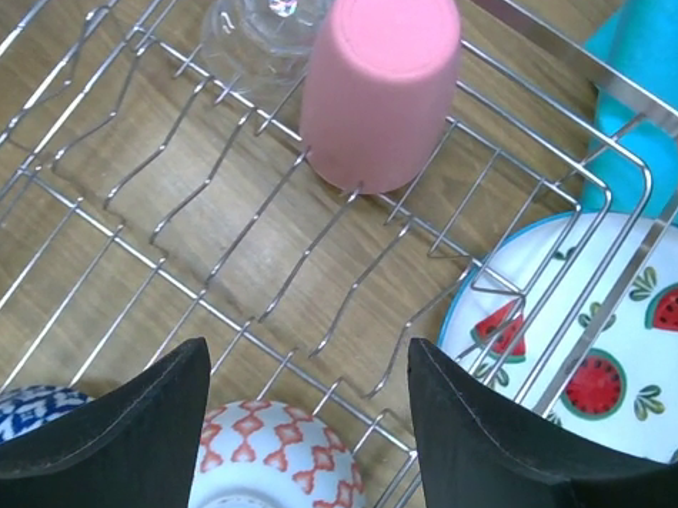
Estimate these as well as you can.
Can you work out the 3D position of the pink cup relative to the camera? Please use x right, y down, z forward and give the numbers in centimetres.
(2.2, -8.6, 22.0)
